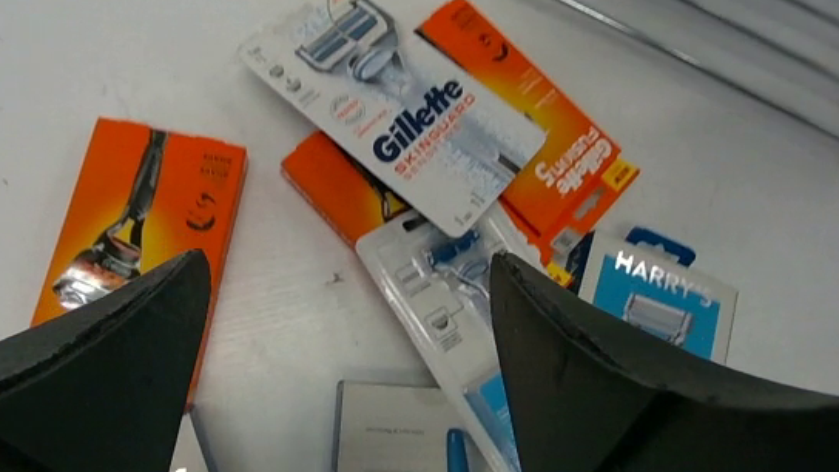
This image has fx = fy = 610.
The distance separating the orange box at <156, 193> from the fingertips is 27.5 cm.
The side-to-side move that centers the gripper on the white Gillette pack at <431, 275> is 4.2 cm right.
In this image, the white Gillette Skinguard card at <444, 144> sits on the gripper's right.
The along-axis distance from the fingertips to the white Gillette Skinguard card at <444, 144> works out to 19.9 cm.
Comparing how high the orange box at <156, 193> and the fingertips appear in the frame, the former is higher.
